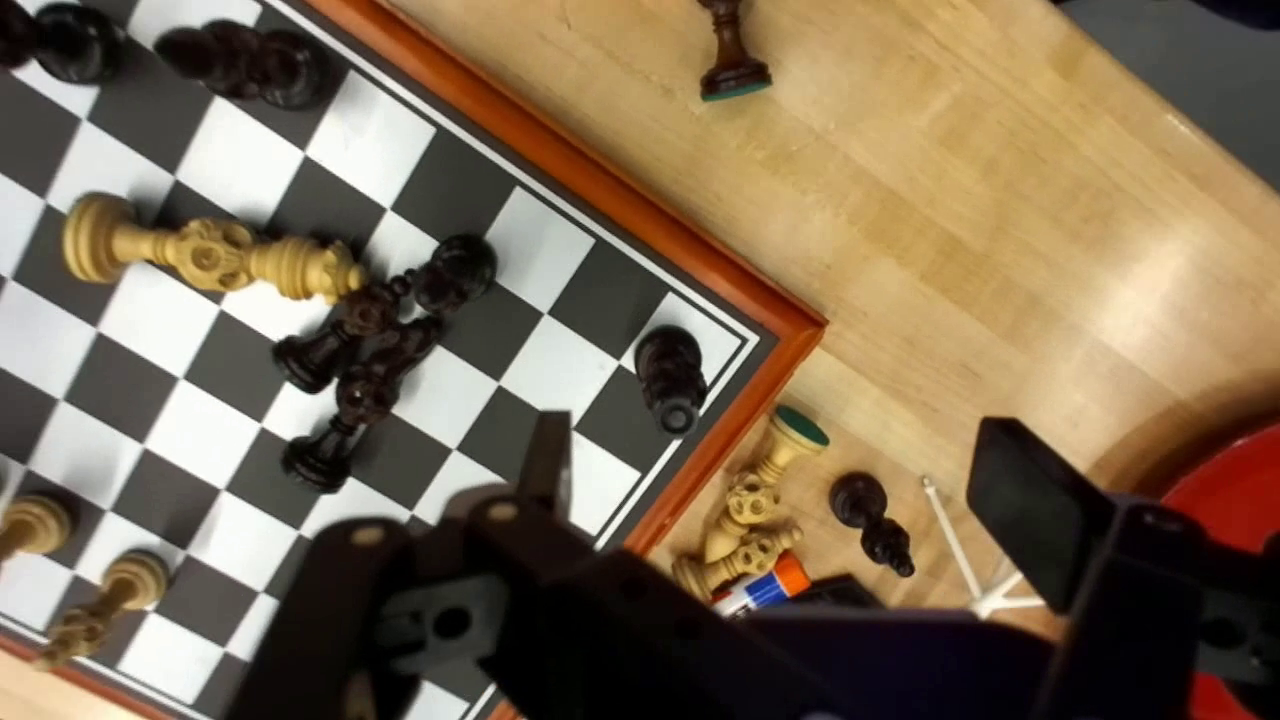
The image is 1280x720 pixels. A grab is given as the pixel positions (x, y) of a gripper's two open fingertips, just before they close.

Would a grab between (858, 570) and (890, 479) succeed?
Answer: Yes

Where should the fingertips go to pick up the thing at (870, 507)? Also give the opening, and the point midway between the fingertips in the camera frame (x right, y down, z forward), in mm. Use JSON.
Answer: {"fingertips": [[858, 561], [891, 487]], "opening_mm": 42, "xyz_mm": [112, 79, 352]}

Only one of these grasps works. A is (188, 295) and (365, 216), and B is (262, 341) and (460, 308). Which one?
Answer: A

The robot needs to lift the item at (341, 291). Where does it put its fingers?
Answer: [[254, 352], [380, 238]]

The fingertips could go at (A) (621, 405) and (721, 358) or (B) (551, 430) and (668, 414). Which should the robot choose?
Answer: A

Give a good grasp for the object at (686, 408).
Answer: [[616, 397], [729, 378]]

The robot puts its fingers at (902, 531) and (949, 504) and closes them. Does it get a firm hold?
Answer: No

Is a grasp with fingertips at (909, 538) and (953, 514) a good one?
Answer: No

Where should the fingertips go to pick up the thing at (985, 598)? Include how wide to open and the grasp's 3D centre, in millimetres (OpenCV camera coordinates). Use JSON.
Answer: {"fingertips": [[941, 582], [985, 554]], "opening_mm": 28, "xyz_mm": [169, 109, 386]}

